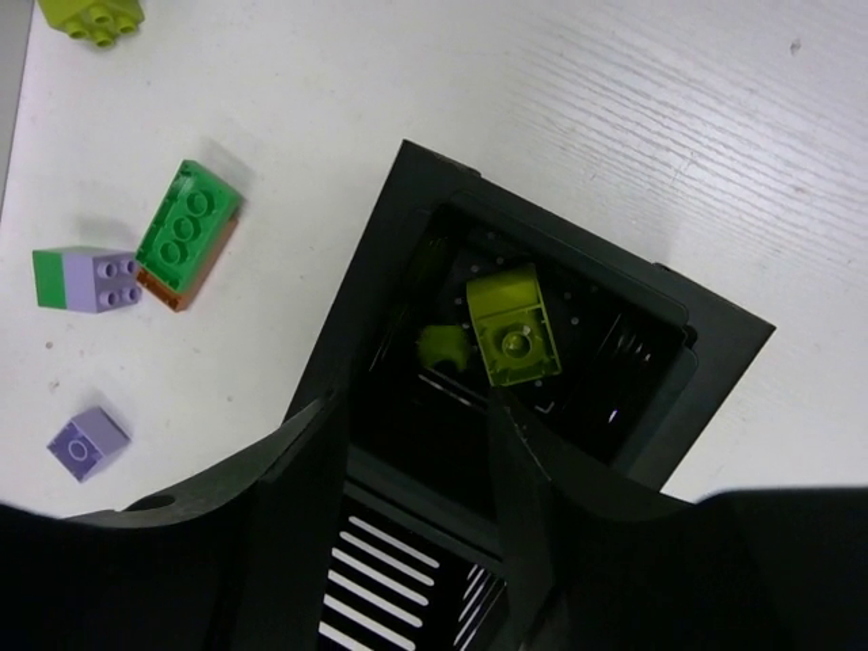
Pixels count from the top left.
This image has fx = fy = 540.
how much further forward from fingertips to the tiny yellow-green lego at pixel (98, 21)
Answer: 202 millimeters
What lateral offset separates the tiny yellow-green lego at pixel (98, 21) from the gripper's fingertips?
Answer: Left by 160 millimeters
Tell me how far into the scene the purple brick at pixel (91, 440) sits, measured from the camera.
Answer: 321 millimeters
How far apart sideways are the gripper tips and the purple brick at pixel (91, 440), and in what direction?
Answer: Left by 204 millimeters
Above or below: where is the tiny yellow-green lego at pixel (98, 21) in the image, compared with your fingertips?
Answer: Above
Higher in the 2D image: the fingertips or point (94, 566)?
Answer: The fingertips
